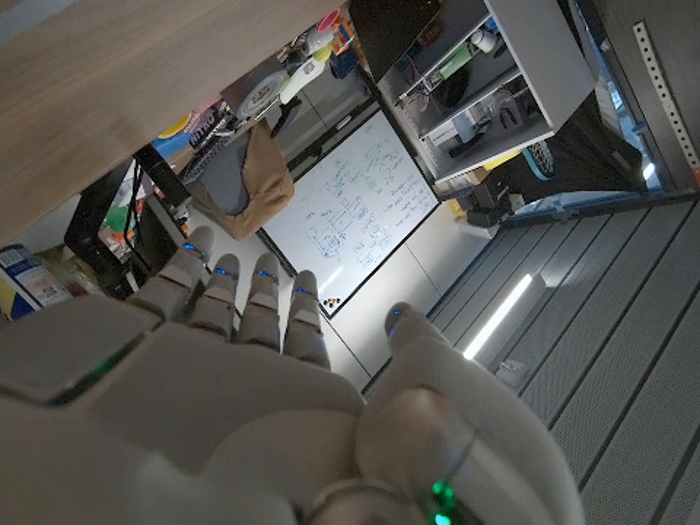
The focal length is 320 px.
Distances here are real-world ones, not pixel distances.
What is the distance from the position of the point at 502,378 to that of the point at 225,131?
170.2 centimetres

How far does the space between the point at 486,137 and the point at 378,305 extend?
1298 mm

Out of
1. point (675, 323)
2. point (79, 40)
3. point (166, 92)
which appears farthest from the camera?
point (675, 323)

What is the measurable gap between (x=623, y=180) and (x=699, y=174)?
29.9 cm

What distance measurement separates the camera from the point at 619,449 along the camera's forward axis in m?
1.249

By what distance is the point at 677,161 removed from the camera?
180.1 centimetres

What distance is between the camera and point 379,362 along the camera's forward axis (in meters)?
2.524

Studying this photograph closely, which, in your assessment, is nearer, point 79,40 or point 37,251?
point 79,40

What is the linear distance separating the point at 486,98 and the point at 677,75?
799mm

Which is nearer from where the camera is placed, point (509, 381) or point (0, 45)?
point (0, 45)

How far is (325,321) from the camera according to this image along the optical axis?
2.366m

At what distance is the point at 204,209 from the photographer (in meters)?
1.446

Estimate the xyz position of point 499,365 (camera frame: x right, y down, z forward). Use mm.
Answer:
(828, 533, 1862)

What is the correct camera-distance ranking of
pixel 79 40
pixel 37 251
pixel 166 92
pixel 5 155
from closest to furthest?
pixel 79 40 → pixel 5 155 → pixel 166 92 → pixel 37 251

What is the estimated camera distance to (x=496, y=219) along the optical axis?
2.458 meters

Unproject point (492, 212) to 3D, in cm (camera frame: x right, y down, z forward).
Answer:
(102.7, -33.6, 245.0)

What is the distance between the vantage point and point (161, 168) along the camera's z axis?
48.6 cm

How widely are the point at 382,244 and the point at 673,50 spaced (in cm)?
156.6

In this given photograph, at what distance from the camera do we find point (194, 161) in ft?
3.334

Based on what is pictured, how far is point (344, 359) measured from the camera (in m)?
2.417

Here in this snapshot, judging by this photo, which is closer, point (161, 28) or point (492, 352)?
point (161, 28)

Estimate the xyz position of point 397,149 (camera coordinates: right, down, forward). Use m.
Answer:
(0.317, -0.715, 2.266)

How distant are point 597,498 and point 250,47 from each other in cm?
161.0
